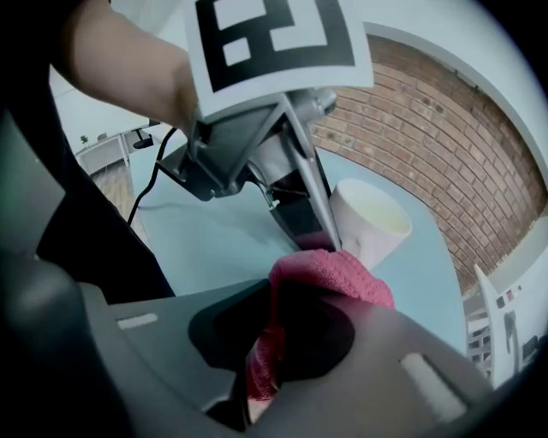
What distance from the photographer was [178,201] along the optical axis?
7.59 inches

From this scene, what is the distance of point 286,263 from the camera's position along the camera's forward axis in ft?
0.315

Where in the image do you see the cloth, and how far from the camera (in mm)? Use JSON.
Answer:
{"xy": [330, 278], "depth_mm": 79}

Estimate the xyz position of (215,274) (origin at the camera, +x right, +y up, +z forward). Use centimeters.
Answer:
(-6.4, -6.0, 12.3)

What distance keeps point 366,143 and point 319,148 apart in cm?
24.9

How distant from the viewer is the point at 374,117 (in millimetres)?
416

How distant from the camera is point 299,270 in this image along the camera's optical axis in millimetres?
89

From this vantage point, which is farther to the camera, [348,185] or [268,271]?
[268,271]

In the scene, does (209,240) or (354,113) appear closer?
(209,240)

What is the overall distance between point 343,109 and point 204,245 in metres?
0.784

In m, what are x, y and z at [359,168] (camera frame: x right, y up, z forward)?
(0.380, 0.225, 0.508)

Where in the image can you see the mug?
[370, 225]

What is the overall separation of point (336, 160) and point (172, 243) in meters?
0.632

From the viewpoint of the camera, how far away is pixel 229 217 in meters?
0.184

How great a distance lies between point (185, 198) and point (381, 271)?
336mm

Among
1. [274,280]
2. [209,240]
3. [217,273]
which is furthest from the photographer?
[209,240]

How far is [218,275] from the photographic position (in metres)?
0.122

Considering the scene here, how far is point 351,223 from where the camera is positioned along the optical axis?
3.82 inches

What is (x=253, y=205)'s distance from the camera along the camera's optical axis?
210 mm
